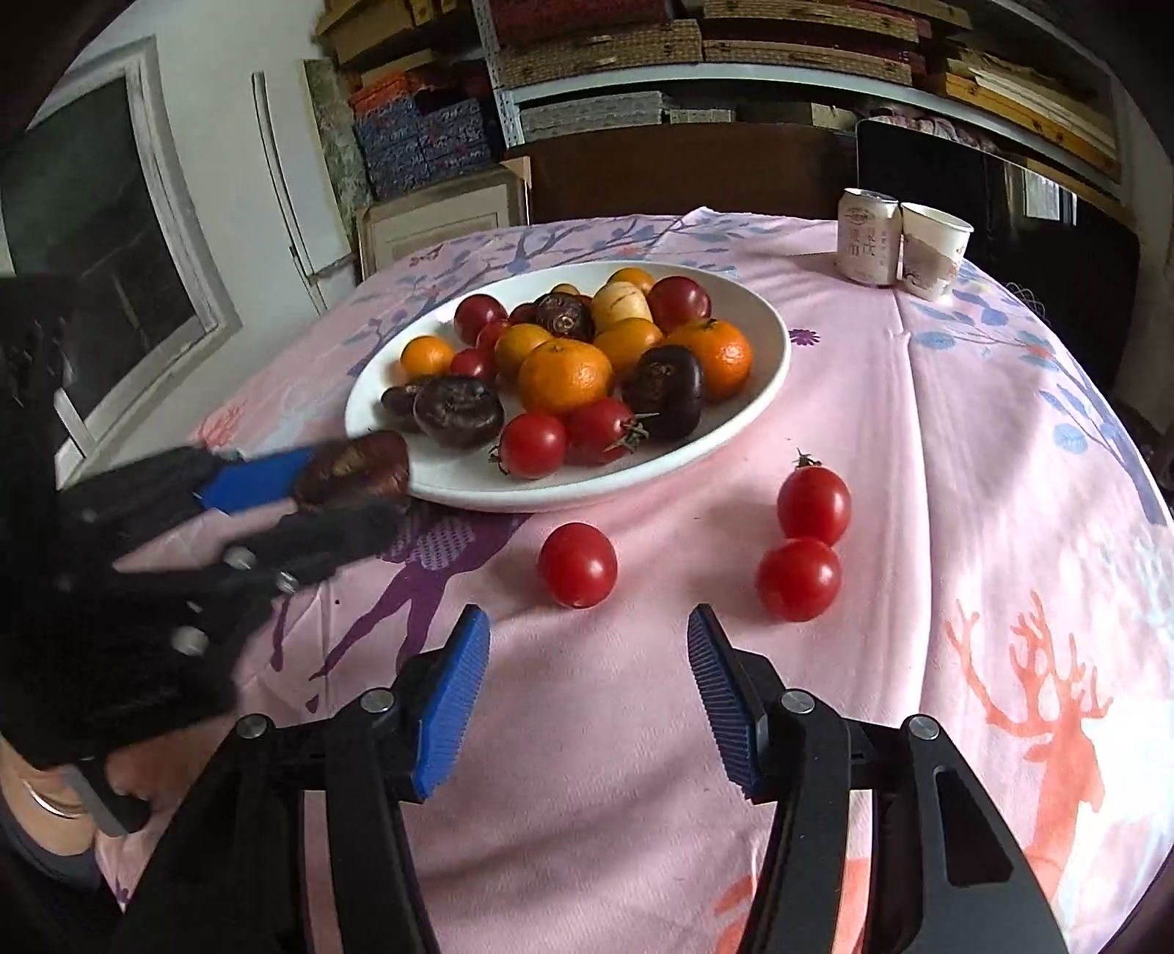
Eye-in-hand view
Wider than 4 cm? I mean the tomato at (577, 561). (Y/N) N
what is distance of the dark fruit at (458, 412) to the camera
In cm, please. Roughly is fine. 21 cm
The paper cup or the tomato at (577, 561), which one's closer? the tomato
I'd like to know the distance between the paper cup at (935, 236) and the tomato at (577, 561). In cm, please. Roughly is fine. 41 cm
